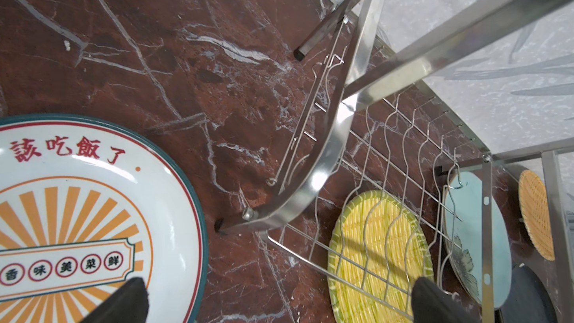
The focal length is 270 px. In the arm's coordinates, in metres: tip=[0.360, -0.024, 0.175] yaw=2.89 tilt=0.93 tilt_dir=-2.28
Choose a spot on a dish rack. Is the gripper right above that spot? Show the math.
Dish rack: at (363, 126)
Where the gripper would land: (183, 265)
Error right in the picture ≈ 0.240 m
Error up in the picture ≈ 0.165 m
Picture right, in the arm's axes = (cos(yaw), sin(yaw)) = (cos(2.89), sin(2.89)) = (-0.969, 0.249)
Picture up, in the arm's axes = (-sin(yaw), cos(yaw)) = (-0.249, -0.969)
Move = error right × picture right + error up × picture up = 0.240 × (-0.969, 0.249) + 0.165 × (-0.249, -0.969) = (-0.274, -0.100) m
Goal = tip + move = (0.360, -0.024) + (-0.274, -0.100) = (0.086, -0.124) m
Length of the move = √((-0.274)² + (-0.100)²) = 0.292 m
Lined up (within 0.02 m)? 0.292 ≥ 0.02, so no
